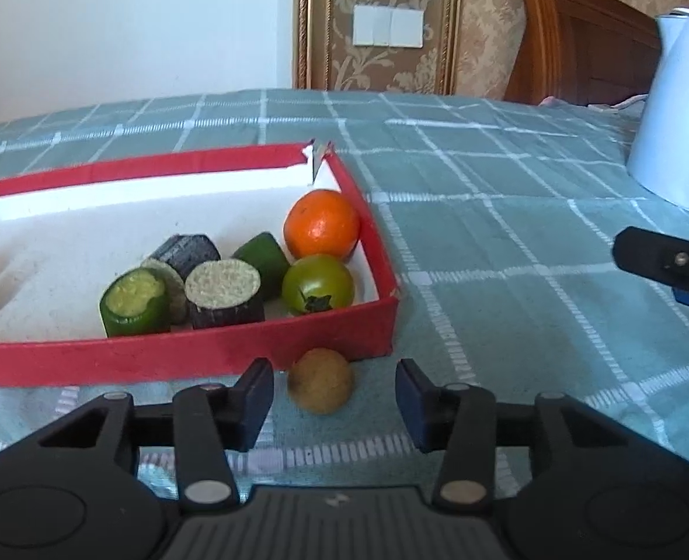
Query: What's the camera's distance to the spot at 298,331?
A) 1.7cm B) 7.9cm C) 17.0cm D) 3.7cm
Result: C
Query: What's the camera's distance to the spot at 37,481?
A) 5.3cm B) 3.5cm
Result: A
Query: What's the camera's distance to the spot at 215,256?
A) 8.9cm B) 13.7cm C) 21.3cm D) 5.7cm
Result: C
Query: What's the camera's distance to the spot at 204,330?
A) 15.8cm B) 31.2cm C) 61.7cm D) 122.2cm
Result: A
